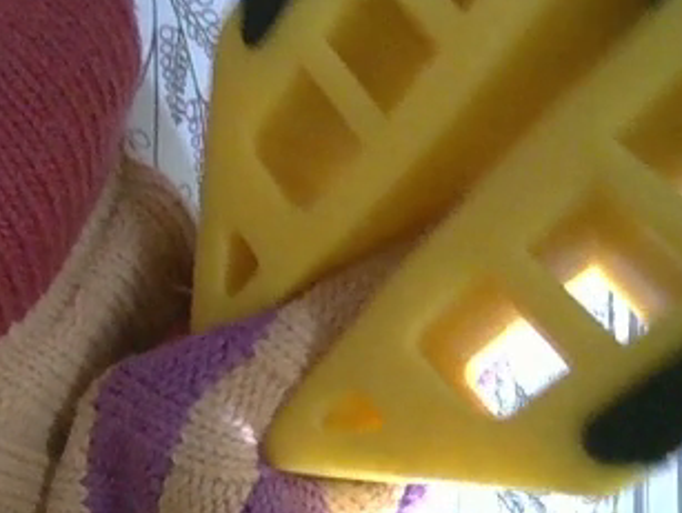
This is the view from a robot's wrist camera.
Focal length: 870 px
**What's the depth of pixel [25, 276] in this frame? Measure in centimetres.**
Around 8.3 centimeters

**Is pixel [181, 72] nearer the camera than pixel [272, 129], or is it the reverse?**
Pixel [272, 129]

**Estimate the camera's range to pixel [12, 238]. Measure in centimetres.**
Around 8.1 centimeters

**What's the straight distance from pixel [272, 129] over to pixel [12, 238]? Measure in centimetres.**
Around 2.8 centimeters

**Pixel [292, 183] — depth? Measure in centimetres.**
Around 8.6 centimeters

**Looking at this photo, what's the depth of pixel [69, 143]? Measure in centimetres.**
Around 8.5 centimeters

